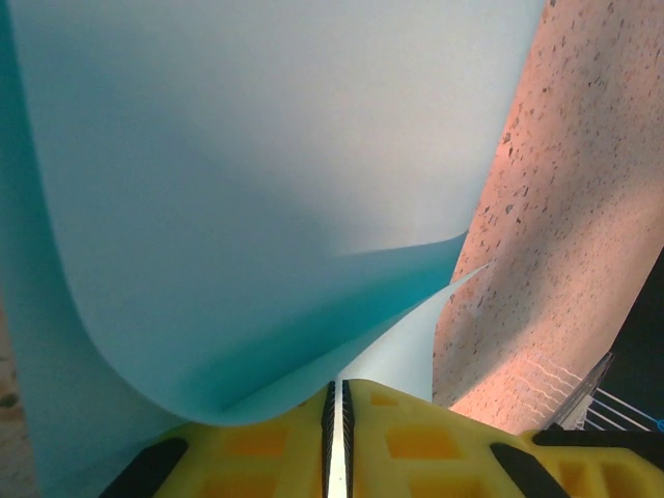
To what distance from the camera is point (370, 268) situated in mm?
88

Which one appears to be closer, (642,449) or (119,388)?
(119,388)

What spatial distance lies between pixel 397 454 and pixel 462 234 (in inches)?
2.55

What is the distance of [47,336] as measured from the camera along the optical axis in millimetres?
48

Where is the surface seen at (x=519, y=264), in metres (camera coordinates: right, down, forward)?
(0.070, 0.006, 0.151)

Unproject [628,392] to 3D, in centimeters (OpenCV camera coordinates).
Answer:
(41.3, 20.1, 55.6)

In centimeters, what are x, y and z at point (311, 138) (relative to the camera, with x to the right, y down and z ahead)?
(-0.3, -1.7, 6.3)

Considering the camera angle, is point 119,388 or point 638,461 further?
point 638,461

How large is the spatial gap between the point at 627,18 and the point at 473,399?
0.15 meters

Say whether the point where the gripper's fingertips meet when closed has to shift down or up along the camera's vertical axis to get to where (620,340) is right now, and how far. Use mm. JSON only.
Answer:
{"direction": "down", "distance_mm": 94}

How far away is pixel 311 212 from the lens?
7.0cm

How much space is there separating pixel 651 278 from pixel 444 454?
61.1 centimetres

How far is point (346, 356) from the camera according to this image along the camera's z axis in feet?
0.31

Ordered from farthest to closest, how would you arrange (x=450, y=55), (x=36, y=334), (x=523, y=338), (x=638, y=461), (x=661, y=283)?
(x=661, y=283) → (x=523, y=338) → (x=638, y=461) → (x=450, y=55) → (x=36, y=334)

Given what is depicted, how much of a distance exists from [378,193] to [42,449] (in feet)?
0.22

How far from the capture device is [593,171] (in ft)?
0.55

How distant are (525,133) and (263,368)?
0.305 ft

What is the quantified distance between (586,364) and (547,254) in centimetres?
32.5

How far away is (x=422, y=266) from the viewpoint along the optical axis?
102 millimetres

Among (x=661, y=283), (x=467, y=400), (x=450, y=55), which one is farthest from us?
(x=661, y=283)

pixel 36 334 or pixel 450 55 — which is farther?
pixel 450 55

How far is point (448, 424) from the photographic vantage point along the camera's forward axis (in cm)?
6.7

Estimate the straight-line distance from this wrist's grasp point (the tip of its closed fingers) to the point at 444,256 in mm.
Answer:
45

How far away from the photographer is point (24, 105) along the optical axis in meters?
0.04

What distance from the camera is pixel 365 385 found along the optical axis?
8.3 centimetres

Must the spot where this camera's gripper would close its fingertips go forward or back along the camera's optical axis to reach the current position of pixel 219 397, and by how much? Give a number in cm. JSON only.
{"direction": "back", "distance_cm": 2.0}

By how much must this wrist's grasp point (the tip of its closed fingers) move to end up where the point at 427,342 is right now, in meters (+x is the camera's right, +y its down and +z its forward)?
(0.028, -0.006, 0.029)
